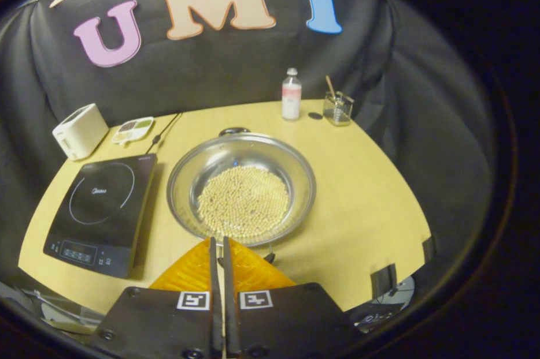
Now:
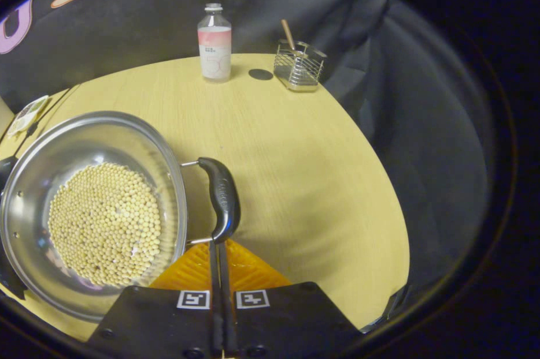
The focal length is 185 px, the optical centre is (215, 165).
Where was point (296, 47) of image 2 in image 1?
[336, 96]
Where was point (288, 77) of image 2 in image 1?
[332, 117]
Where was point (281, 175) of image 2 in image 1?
[337, 166]
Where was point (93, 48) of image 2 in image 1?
[199, 87]
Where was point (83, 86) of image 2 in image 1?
[189, 115]
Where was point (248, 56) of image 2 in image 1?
[307, 102]
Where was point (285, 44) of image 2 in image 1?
[329, 94]
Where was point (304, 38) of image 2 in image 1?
[339, 86]
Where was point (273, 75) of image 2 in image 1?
[323, 116]
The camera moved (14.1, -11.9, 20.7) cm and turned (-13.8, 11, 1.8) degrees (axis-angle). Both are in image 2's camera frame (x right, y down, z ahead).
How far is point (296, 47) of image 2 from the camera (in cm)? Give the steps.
Same point in image 1: (336, 96)
Lens distortion: too large to triangulate
Depth by eye ~ 29.8 cm
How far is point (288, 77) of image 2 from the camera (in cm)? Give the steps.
Same point in image 1: (332, 117)
Lens distortion: too large to triangulate
Depth by eye ~ 30.9 cm
